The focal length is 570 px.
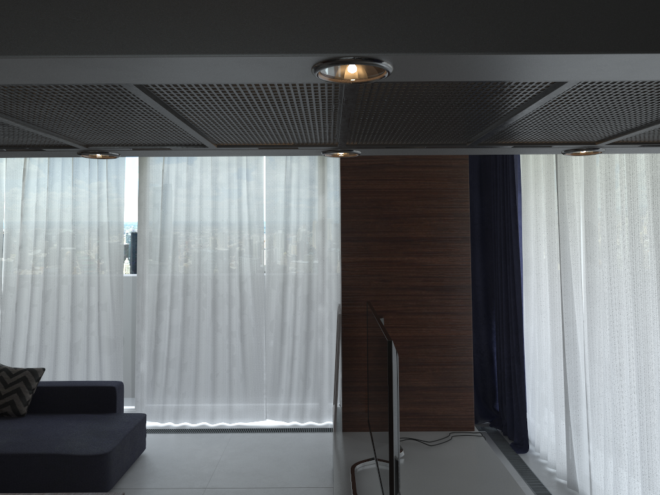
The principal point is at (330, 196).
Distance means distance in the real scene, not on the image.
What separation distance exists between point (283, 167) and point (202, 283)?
127cm

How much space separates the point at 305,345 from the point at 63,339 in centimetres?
221

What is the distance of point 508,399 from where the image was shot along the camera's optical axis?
4649 millimetres

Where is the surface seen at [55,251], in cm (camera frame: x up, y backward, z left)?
(-50, -523, 252)

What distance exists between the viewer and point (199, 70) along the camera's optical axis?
0.37 m

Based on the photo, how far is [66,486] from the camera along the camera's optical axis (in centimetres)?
362

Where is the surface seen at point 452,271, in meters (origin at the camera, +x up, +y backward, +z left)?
(-0.46, -3.47, -0.75)

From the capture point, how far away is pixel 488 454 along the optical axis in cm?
305

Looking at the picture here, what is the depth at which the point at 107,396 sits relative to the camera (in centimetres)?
449

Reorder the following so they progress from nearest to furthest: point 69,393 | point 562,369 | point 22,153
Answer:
point 22,153 → point 562,369 → point 69,393

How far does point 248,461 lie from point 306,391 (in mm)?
931

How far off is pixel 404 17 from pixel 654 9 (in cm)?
15

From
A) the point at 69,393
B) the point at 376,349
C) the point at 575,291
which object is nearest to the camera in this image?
the point at 376,349

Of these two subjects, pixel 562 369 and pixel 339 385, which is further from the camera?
pixel 339 385

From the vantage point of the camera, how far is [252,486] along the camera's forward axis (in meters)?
3.81

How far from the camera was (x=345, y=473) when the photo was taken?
2.82 metres

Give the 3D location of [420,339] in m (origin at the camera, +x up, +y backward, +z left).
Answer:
(-0.86, -3.45, -0.55)

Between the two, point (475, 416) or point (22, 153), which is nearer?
point (22, 153)

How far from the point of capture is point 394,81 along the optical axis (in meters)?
0.40

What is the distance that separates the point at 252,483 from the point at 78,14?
4094 millimetres

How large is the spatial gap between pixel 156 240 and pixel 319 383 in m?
1.96

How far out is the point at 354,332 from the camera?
11.3 feet

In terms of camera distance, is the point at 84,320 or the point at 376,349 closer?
the point at 376,349
